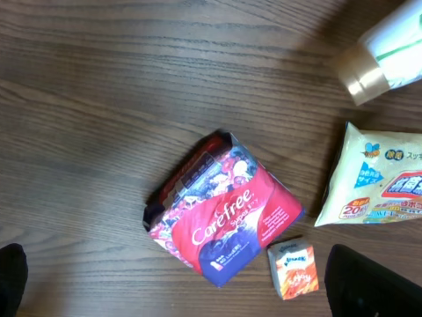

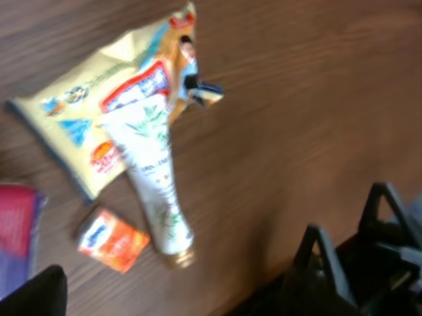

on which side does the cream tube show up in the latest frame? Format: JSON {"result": "left"}
